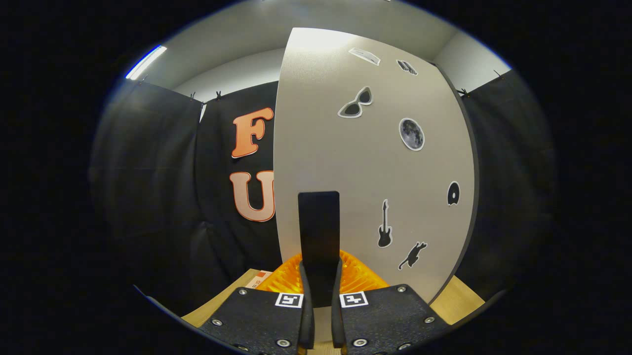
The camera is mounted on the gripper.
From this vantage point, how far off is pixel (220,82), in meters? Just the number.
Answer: 0.947
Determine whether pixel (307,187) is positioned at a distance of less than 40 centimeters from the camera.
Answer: yes
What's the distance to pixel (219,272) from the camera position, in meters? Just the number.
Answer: 0.737
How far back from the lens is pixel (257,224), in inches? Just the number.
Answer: 30.5
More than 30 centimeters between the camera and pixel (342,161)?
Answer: no
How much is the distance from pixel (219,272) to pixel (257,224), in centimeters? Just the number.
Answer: 52.5
